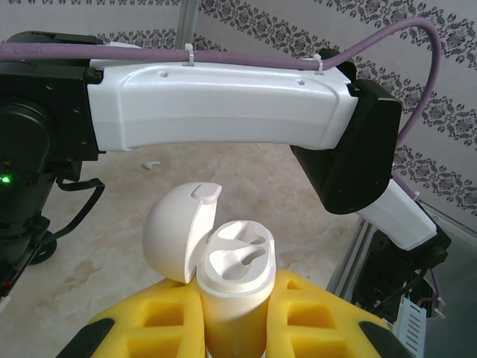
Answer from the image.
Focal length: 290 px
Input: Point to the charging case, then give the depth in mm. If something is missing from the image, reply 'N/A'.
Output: <232, 302>, 70 millimeters
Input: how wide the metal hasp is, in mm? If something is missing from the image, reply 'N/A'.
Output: N/A
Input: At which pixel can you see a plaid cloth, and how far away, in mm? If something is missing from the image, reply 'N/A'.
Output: N/A
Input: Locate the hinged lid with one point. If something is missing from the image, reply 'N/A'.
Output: <174, 232>
